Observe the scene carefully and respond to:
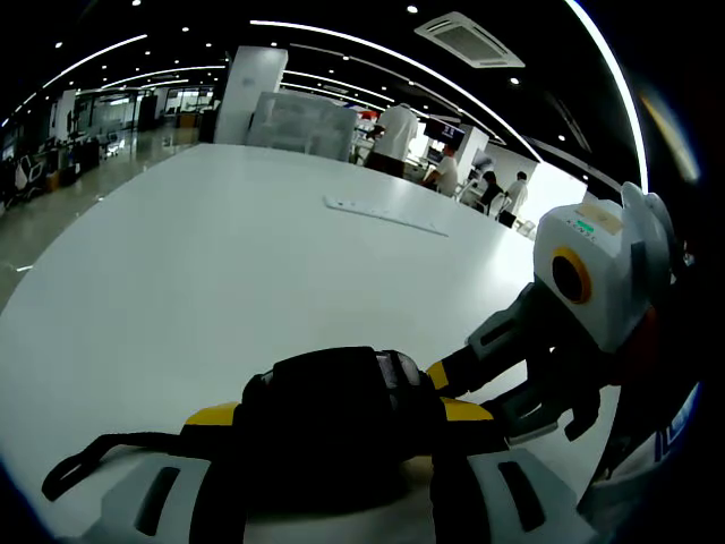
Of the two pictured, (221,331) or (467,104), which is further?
(467,104)

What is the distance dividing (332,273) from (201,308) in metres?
0.14

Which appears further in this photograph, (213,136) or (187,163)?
(213,136)

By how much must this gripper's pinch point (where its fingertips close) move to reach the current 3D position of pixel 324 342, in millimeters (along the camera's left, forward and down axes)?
(23, 71, -16)

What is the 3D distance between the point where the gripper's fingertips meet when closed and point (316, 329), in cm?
8.8

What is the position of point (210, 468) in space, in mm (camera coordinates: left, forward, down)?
(40, 46, 52)

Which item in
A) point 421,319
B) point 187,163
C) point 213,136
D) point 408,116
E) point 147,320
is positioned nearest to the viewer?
point 147,320

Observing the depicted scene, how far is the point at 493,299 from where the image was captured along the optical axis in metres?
0.35

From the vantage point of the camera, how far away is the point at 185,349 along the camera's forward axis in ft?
0.45

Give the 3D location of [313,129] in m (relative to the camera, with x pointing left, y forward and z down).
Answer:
(0.158, 0.886, -0.703)

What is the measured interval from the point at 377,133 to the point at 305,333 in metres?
3.21

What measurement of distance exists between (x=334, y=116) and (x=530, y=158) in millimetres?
6687

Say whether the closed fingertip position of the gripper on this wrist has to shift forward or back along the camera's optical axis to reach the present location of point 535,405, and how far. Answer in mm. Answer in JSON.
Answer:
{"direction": "back", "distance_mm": 24}

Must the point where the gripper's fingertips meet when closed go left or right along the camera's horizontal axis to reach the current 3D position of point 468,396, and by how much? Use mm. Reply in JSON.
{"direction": "right", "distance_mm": 104}

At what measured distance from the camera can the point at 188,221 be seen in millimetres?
257

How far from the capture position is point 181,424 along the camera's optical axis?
0.326 ft

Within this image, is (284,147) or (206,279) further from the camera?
(284,147)

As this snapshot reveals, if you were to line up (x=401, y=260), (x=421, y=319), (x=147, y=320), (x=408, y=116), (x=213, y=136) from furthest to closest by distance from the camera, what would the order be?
(x=213, y=136) → (x=408, y=116) → (x=401, y=260) → (x=421, y=319) → (x=147, y=320)

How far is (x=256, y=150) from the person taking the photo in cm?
73.9

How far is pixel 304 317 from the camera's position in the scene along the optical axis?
201 mm

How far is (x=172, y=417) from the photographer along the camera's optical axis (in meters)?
0.10

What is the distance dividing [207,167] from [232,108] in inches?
204.13

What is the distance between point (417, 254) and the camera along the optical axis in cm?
37.8

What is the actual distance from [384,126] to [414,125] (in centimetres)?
40.1

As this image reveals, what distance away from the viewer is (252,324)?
0.18 metres

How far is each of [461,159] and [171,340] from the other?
6.03 m

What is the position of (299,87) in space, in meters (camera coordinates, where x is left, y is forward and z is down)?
(1.364, 4.815, -5.564)
